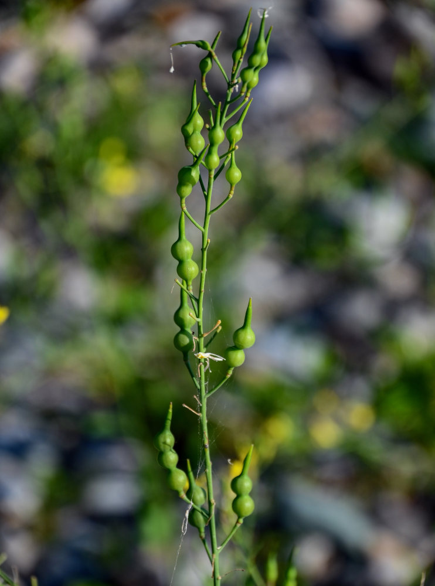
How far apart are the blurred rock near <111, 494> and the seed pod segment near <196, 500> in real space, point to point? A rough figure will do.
545 millimetres
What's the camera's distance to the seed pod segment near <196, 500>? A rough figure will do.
391 millimetres
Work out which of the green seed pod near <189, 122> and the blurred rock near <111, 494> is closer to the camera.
The green seed pod
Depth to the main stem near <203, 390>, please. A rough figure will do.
377 millimetres
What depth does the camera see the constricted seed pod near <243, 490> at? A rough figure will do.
384 millimetres
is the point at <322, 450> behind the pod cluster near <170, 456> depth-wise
Yep
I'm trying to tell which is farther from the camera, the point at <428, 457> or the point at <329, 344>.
The point at <329, 344>
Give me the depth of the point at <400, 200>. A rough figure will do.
1272 millimetres
